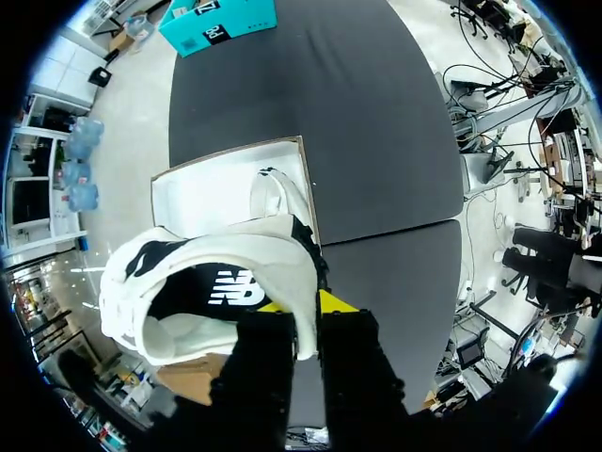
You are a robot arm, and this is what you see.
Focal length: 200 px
For this image, determine the depth of the point at column 297, row 321. Answer: 88 mm
Which is closest to the camera between the point at column 158, row 203 and the point at column 411, row 277? Answer: the point at column 158, row 203
Looking at this photo, is the point at column 312, row 131 or the point at column 302, row 391 farther from where the picture was taken? Answer: the point at column 302, row 391
Of the point at column 347, row 228 and the point at column 253, row 325, which sits deeper in the scene? Answer: the point at column 347, row 228
How far is the point at column 312, row 131 to the point at column 302, row 391? Answer: 714 mm
